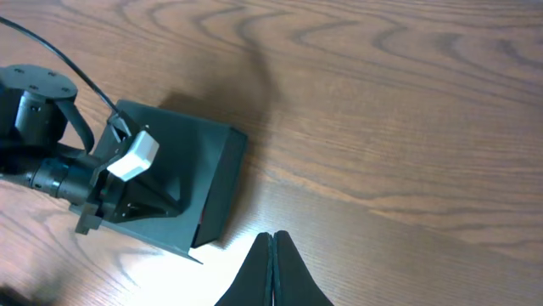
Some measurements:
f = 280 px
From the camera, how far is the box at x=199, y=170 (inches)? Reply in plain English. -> Along the camera's viewing axis, the box at x=199, y=170 is 15.1 inches out.
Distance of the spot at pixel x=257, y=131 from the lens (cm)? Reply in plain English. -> The spot at pixel x=257, y=131 lies at roughly 46.6 centimeters from the camera.
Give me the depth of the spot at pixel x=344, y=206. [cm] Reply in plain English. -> In this image, the depth of the spot at pixel x=344, y=206 is roughly 41.4 centimeters.
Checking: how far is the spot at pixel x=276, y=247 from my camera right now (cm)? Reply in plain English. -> The spot at pixel x=276, y=247 appears at a camera distance of 7.8 centimeters.
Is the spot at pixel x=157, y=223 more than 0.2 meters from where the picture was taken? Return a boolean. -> true
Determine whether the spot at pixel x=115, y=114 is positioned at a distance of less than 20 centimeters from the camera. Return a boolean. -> false
